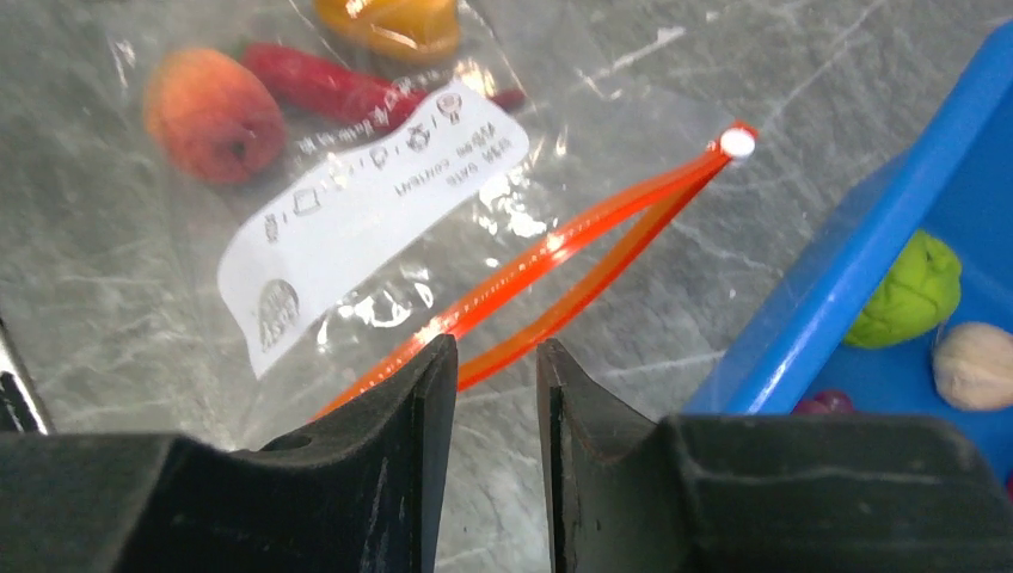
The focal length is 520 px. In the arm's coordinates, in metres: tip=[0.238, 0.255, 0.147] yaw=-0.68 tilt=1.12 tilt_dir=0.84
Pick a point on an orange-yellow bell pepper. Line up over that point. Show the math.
Orange-yellow bell pepper: at (406, 29)
Going straight down, the gripper lands at: (478, 380)
Gap right in the picture ≈ -0.045 m
Gap up in the picture ≈ 0.182 m
Picture right, in the arm's axes = (cos(yaw), sin(yaw)) = (cos(-0.68), sin(-0.68)) = (0.778, -0.629)
Picture up, in the arm's axes = (-sin(yaw), cos(yaw)) = (0.629, 0.778)
Move = gap right · picture right + gap up · picture up = -0.045 · (0.778, -0.629) + 0.182 · (0.629, 0.778) = (0.079, 0.170) m
New position = tip + move = (0.238, 0.255) + (0.079, 0.170) = (0.317, 0.425) m
Length of the move = √(0.079² + 0.170²) = 0.187 m
Already lined up (within 0.02 m)? 0.187 ≥ 0.02, so no
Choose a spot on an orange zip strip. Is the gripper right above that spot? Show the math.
Orange zip strip: at (663, 193)
Going straight down, the gripper lands at: (478, 380)
Gap right in the picture ≈ 0.070 m
Gap up in the picture ≈ 0.068 m
Picture right, in the arm's axes = (cos(yaw), sin(yaw)) = (cos(-0.68), sin(-0.68)) = (0.778, -0.629)
Picture up, in the arm's axes = (-sin(yaw), cos(yaw)) = (0.629, 0.778)
Move = gap right · picture right + gap up · picture up = 0.070 · (0.778, -0.629) + 0.068 · (0.629, 0.778) = (0.097, 0.009) m
New position = tip + move = (0.238, 0.255) + (0.097, 0.009) = (0.335, 0.264) m
Length of the move = √(0.097² + 0.009²) = 0.097 m
Lined up (within 0.02 m)? 0.097 ≥ 0.02, so no
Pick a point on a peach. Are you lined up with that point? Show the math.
Peach: at (213, 114)
Going straight down, the gripper lands at: (478, 380)
Gap right in the picture ≈ -0.133 m
Gap up in the picture ≈ 0.121 m
Picture right, in the arm's axes = (cos(yaw), sin(yaw)) = (cos(-0.68), sin(-0.68)) = (0.778, -0.629)
Picture up, in the arm's axes = (-sin(yaw), cos(yaw)) = (0.629, 0.778)
Move = gap right · picture right + gap up · picture up = -0.133 · (0.778, -0.629) + 0.121 · (0.629, 0.778) = (-0.027, 0.178) m
New position = tip + move = (0.238, 0.255) + (-0.027, 0.178) = (0.211, 0.433) m
Length of the move = √((-0.027)² + 0.178²) = 0.180 m
Lined up (within 0.02 m)? 0.180 ≥ 0.02, so no
